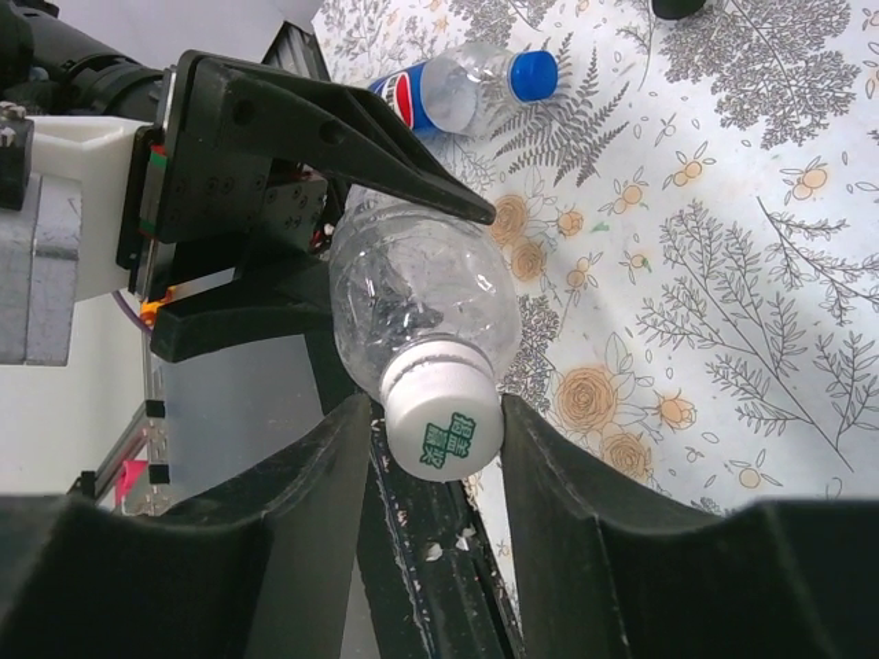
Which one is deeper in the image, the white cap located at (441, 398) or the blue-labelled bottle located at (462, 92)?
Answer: The farther one is the blue-labelled bottle.
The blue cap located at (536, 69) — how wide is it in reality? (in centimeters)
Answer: Looks like 3.2 centimeters.
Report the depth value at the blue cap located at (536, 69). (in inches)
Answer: 13.6 inches or so.
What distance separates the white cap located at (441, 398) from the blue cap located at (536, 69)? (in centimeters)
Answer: 29.3 centimeters
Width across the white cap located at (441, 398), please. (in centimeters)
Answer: It's about 2.8 centimeters across.
